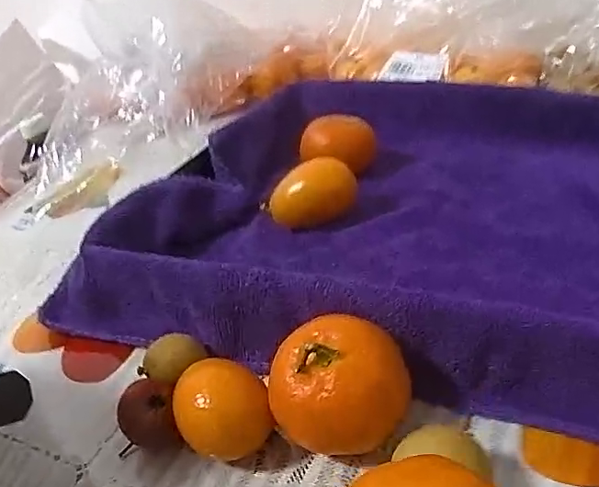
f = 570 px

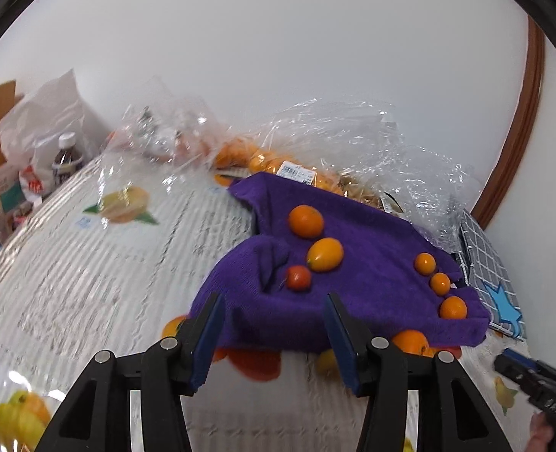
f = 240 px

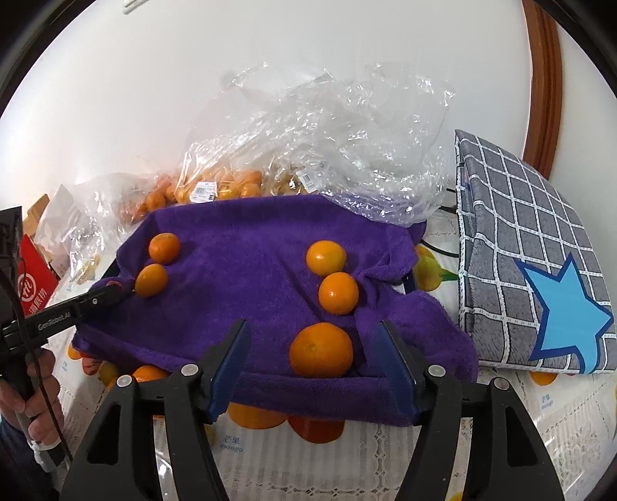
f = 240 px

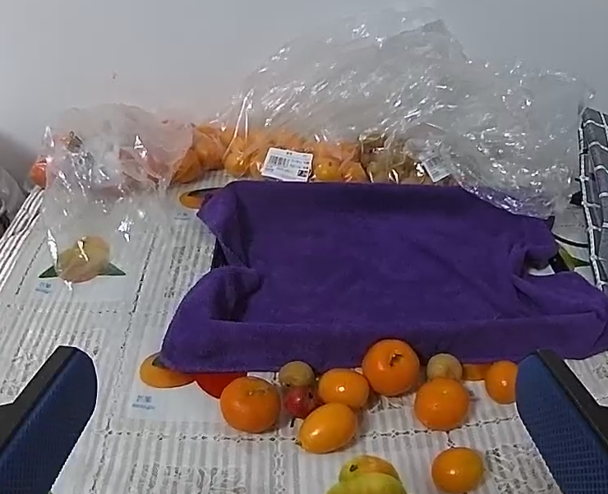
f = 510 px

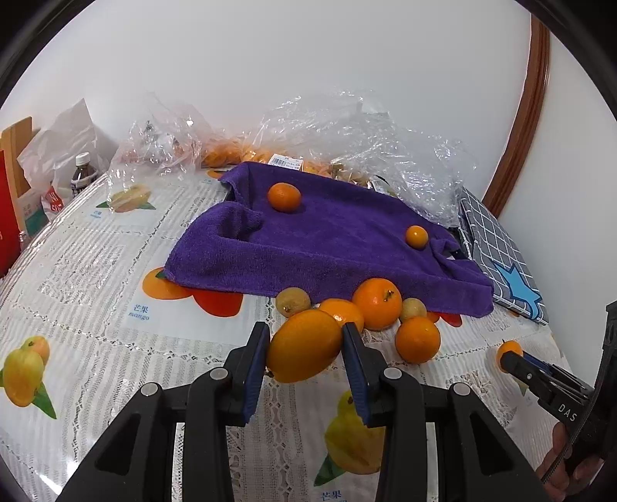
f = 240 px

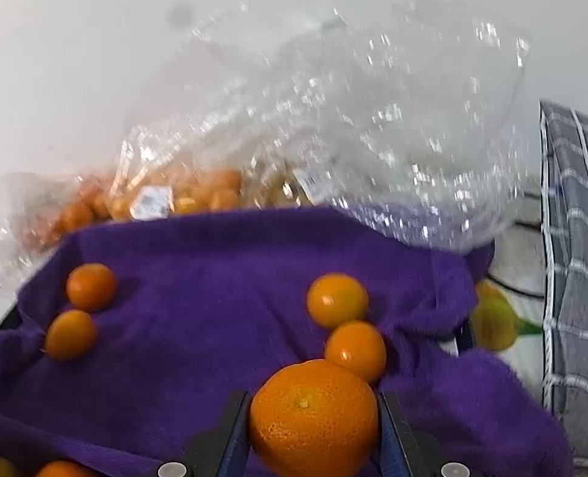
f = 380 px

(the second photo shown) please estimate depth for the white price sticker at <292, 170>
The white price sticker at <292, 170> lies at roughly 37.7 cm from the camera.

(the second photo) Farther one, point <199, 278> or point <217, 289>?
Of point <199, 278> and point <217, 289>, the one sitting further away is point <199, 278>.

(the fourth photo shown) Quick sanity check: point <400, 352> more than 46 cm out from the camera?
nope

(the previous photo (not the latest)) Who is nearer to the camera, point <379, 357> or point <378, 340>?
Between point <379, 357> and point <378, 340>, the lens is nearest to point <379, 357>.

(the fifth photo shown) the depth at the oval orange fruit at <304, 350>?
The distance between the camera and the oval orange fruit at <304, 350> comes out to 10.4 cm.

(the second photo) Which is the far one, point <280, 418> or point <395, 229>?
Checking point <280, 418> against point <395, 229>, the farther from the camera turns out to be point <395, 229>.

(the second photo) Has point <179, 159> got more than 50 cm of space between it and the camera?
nope

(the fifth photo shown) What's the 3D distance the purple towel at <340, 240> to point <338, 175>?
The vector from the purple towel at <340, 240> to point <338, 175> has a length of 19.2 cm.

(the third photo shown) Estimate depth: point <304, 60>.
The camera is separated from point <304, 60> by 28.7 cm.

